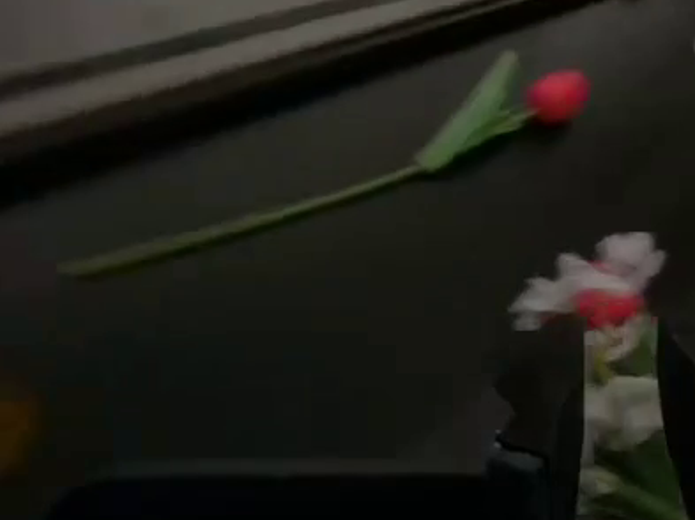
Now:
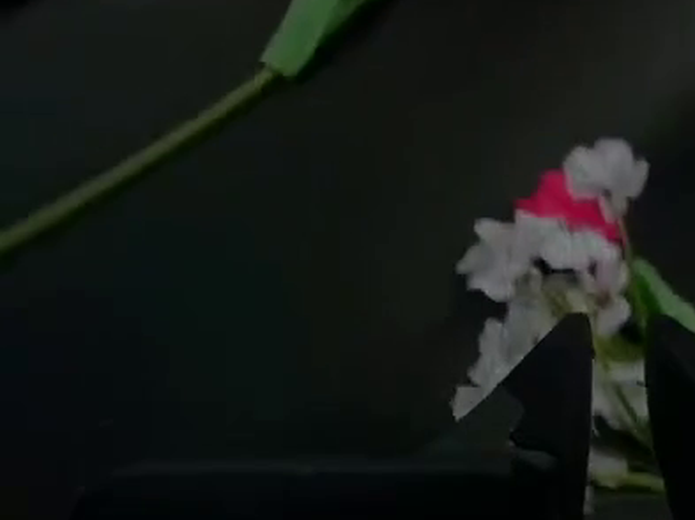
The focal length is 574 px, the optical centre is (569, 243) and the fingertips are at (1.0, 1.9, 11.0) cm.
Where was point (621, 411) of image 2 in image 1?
[619, 425]
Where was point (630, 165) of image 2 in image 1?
[652, 252]
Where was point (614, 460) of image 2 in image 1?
[607, 474]
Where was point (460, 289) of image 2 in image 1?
[508, 324]
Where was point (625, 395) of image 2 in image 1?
[622, 406]
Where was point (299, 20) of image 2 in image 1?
[444, 141]
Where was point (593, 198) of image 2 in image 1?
[619, 266]
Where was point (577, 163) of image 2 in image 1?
[611, 245]
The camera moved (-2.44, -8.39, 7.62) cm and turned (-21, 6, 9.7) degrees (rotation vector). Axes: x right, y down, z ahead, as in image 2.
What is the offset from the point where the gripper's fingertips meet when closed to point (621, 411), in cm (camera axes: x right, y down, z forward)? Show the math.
In image 1: (619, 425)
Lens distortion: small
Without the rotation = (619, 425) rotated by (21, -6, -9.7) degrees = (569, 204)
Shift in y = 204 − 411 = -207 px
Pixels from centre = 204 − 243 = -39 px
Depth = (focal length × move down − pixels from centre × move ahead) / shift = (574 × (-8.39) − (-39) × 7.62) / (-207) = (-4815.86 − (-297.18)) / (-207) = -4518.68 / (-207) = 21.8 cm
Right of the camera = (x − centre x) × depth / focal length = (621 − 569) × 21.8 / 574 = 2.0 cm
Down from the camera = (y − centre y) × depth / focal length = (411 − 243) × 21.8 / 574 = 6.4 cm
From the fingertips = (right, down, depth) − fingertips = (2.0, 6.4, 21.8) − (1.0, 1.9, 11.0) = (1.0, 4.5, 10.8) cm
If I closed now, would that point be between the fingertips? no
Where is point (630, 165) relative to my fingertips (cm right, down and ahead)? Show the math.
In image 1: (652, 252)
Lens distortion: small
Without the rotation = (652, 252) rotated by (21, -6, -9.7) degrees = (576, 25)
Shift in y = 25 − 165 = -140 px
Pixels from centre = 25 − 243 = -218 px
Depth = (focal length × move down − pixels from centre × move ahead) / shift = (574 × (-8.39) − (-218) × 7.62) / (-140) = (-4815.86 − (-1661.16)) / (-140) = -3154.7 / (-140) = 22.5 cm
Right of the camera = (x − centre x) × depth / focal length = (630 − 569) × 22.5 / 574 = 2.4 cm
Down from the camera = (y − centre y) × depth / focal length = (165 − 243) × 22.5 / 574 = -3.1 cm
From the fingertips = (right, down, depth) − fingertips = (2.4, -3.1, 22.5) − (1.0, 1.9, 11.0) = (1.4, -5.0, 11.5) cm
If I closed now, would that point be between the fingertips? no
